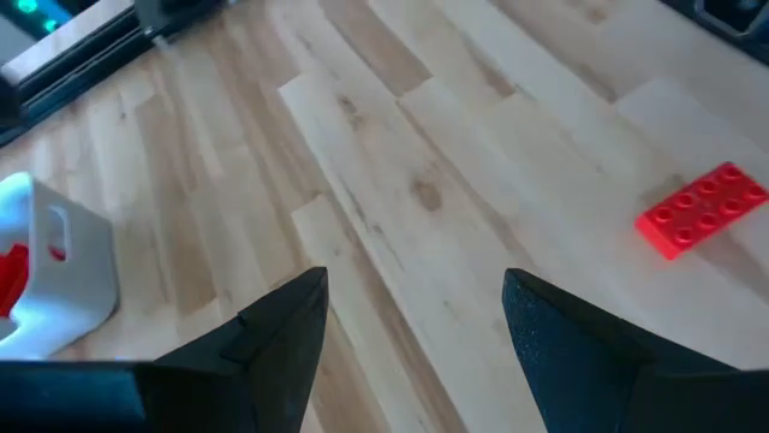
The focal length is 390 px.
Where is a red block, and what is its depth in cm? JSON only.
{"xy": [704, 211], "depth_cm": 23.3}
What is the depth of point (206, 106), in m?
0.431
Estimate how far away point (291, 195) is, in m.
0.351
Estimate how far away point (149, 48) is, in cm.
50.6
